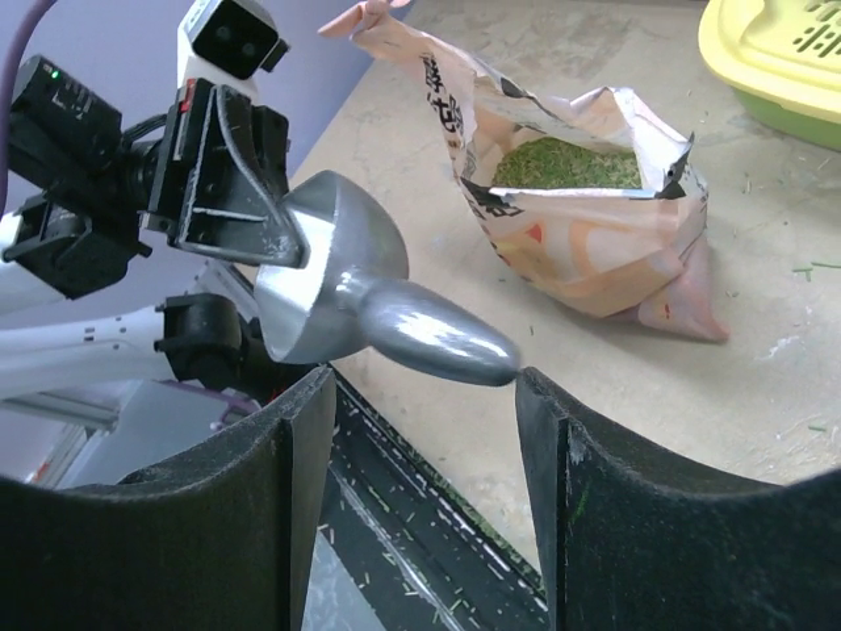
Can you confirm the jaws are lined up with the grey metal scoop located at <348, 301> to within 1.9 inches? yes
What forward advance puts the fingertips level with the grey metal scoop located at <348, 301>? Approximately 0.037 meters.
